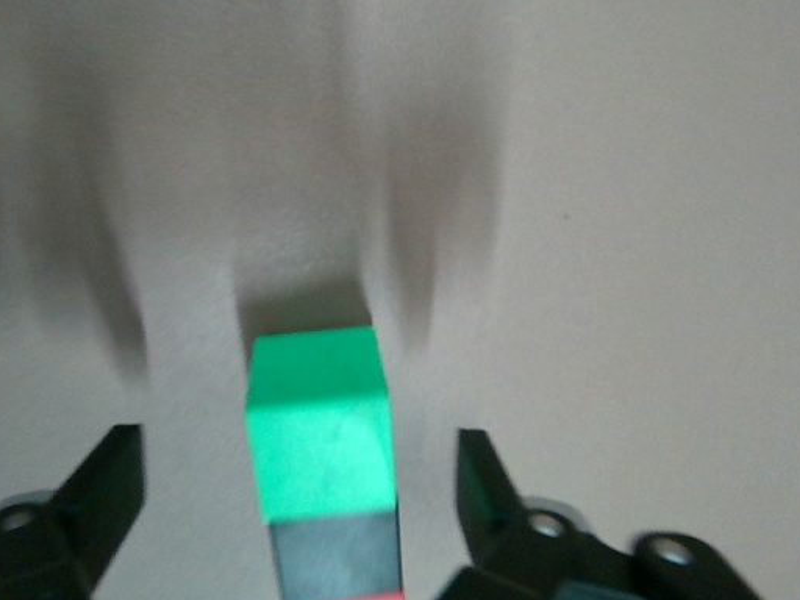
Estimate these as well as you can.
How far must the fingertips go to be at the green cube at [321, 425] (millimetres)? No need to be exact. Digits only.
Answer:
36
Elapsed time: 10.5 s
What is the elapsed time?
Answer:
10.5 s
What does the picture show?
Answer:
A bright green block next to a dark grey one sits between two black gripper fingers against a plain pale surface.
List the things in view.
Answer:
A green block, a dark grey block, a sliver of something red, and two black gripper fingers.
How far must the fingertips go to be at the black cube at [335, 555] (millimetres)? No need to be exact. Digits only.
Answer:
24
